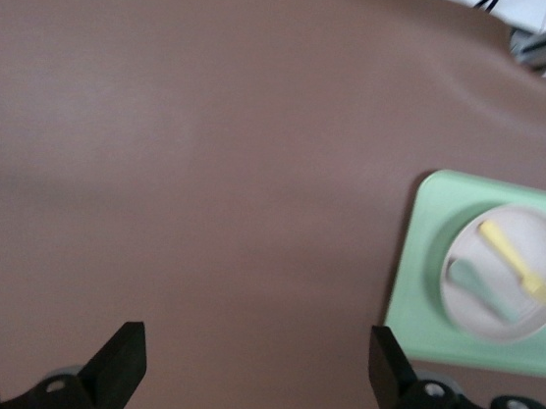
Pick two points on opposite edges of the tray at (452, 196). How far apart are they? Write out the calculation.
Actual span: about 27.1 cm
Edge pixels: (486, 367), (512, 185)
Span in pixels = sqrt((512 - 486)^2 + (367 - 185)^2) = 184 px
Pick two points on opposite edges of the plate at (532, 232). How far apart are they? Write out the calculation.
Actual span: about 19.9 cm
Edge pixels: (474, 335), (541, 210)
Span in pixels = sqrt((541 - 474)^2 + (335 - 210)^2) = 142 px
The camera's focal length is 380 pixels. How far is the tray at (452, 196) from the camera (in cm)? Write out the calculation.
Depth = focal length * actual span / span in pixels = 380 * 27.1 / 184 = 56.0 cm
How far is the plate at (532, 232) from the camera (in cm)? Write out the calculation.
Depth = focal length * actual span / span in pixels = 380 * 19.9 / 142 = 53.3 cm
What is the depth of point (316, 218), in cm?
50.8
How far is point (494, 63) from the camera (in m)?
0.514
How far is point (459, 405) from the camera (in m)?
0.101
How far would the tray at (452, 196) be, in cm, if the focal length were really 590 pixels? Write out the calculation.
Depth = focal length * actual span / span in pixels = 590 * 27.1 / 184 = 86.9 cm
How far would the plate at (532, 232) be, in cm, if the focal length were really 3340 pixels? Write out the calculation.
Depth = focal length * actual span / span in pixels = 3340 * 19.9 / 142 = 468.1 cm
